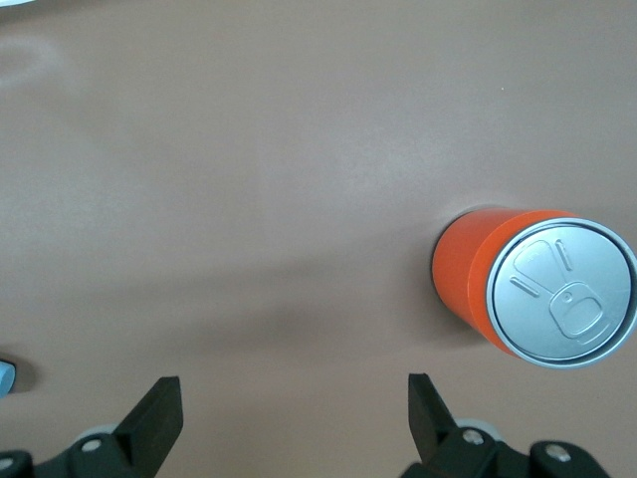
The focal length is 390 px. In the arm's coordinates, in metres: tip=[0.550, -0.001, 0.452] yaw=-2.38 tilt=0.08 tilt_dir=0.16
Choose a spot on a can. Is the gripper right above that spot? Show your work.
Can: at (524, 290)
Going straight down, the gripper lands at: (329, 256)
Gap right in the picture ≈ 0.216 m
Gap up in the picture ≈ -0.014 m
Picture right, in the arm's axes = (cos(yaw), sin(yaw)) = (cos(-2.38), sin(-2.38)) = (-0.724, -0.690)
Picture up, in the arm's axes = (-sin(yaw), cos(yaw)) = (0.690, -0.724)
Move = gap right · picture right + gap up · picture up = 0.216 · (-0.724, -0.690) + (-0.014) · (0.690, -0.724) = (-0.166, -0.139) m
Goal = tip + move = (0.550, -0.001) + (-0.166, -0.139) = (0.384, -0.140) m
Length of the move = √((-0.166)² + (-0.139)²) = 0.217 m
Lined up (within 0.02 m)? 0.217 ≥ 0.02, so no
